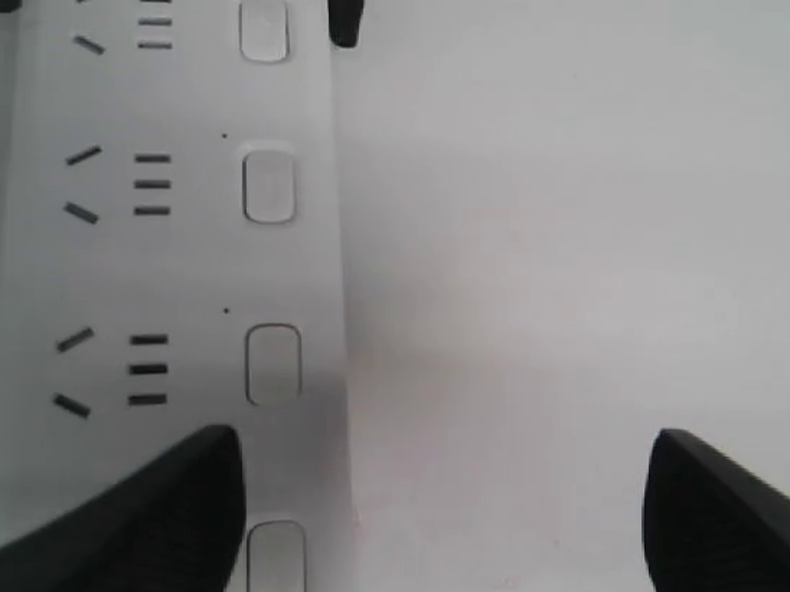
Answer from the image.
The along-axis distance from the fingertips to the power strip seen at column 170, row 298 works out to 4.7 centimetres.
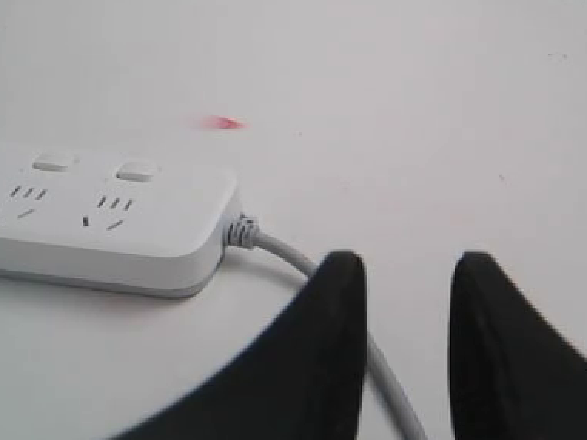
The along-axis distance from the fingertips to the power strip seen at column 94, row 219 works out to 21.6 centimetres.
